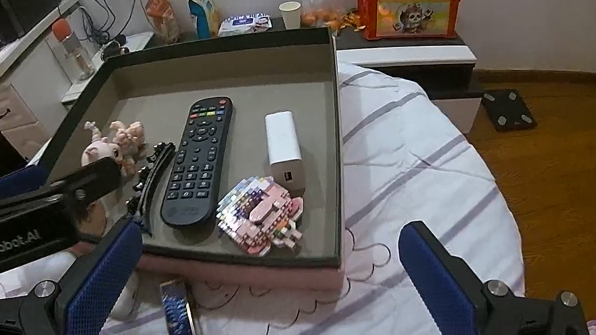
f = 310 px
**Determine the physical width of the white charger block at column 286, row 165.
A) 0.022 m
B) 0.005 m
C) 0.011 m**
A

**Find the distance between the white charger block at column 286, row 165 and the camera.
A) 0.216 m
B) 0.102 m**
A

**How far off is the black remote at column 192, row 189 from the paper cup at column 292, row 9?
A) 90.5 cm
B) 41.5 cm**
A

